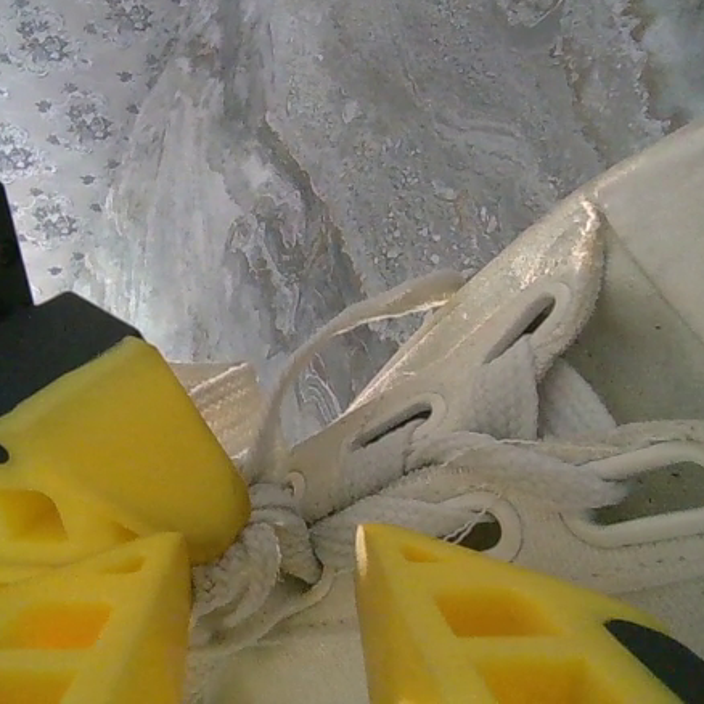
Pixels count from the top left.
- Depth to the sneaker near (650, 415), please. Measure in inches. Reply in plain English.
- Somewhere near 3.7 inches.
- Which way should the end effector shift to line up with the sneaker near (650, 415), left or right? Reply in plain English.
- Right for the sneaker near (650, 415).
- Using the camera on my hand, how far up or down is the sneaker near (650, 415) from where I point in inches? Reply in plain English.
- Target offset 0.7 inches up.
